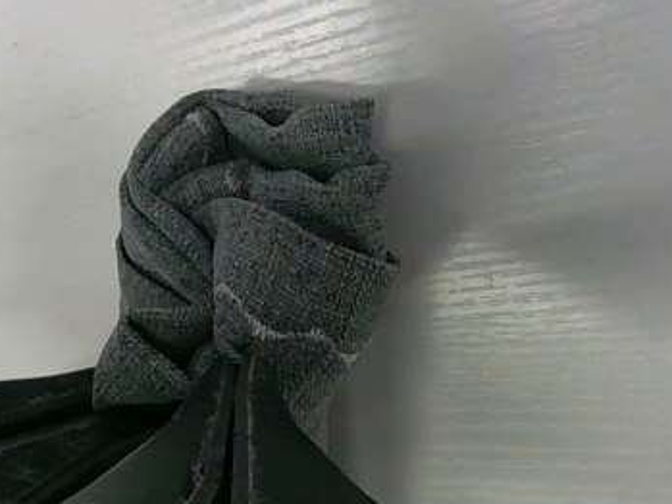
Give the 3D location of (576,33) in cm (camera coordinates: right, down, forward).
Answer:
(4.6, -4.2, 15.1)

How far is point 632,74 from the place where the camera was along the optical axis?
0.489 ft

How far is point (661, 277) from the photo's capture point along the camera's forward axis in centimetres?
15.9

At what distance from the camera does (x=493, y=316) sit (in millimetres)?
177

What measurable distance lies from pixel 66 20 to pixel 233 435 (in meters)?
0.15

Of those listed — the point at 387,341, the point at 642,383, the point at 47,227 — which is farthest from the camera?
the point at 47,227

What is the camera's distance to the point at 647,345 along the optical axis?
16.5 cm

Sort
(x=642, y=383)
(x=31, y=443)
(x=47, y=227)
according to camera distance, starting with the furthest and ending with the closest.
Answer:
1. (x=47, y=227)
2. (x=642, y=383)
3. (x=31, y=443)

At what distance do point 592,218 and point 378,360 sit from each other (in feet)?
0.21

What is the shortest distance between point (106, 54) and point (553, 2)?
0.12 m

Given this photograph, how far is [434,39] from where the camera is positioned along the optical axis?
0.16m

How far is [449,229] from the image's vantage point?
0.17 m

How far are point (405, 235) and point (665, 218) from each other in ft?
0.18

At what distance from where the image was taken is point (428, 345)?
0.19 m

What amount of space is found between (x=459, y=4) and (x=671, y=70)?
42 millimetres

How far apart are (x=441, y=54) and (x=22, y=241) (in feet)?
0.50

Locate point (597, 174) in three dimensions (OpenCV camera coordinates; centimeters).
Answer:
(5.2, -1.5, 15.7)

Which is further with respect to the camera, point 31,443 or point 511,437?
point 511,437

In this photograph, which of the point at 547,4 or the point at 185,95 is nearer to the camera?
the point at 547,4

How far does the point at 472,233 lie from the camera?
0.568ft

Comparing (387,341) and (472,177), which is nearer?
(472,177)

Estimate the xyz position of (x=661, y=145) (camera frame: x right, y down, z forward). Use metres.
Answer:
(0.062, -0.020, 0.151)

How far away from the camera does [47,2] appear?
0.21m
